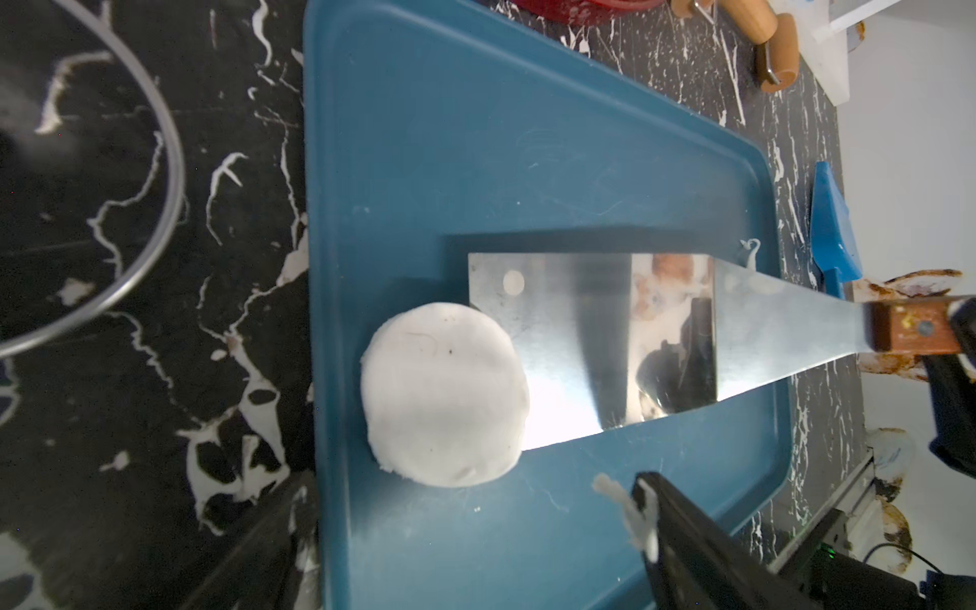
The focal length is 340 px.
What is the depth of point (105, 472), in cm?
8.6
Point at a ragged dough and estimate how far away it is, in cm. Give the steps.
Pixel: (445, 388)
Endpoints: (364, 407), (527, 382)
Size in pixels = √((527 − 364)² + (407 − 382)²) = 165 px
True size ≈ 5.4 cm
Depth = focal length × true size ÷ size in pixels = 340 × 5.4 ÷ 165 = 11.1 cm
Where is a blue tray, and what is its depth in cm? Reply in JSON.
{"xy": [479, 141], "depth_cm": 14.7}
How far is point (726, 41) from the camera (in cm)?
29.7
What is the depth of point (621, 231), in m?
0.195
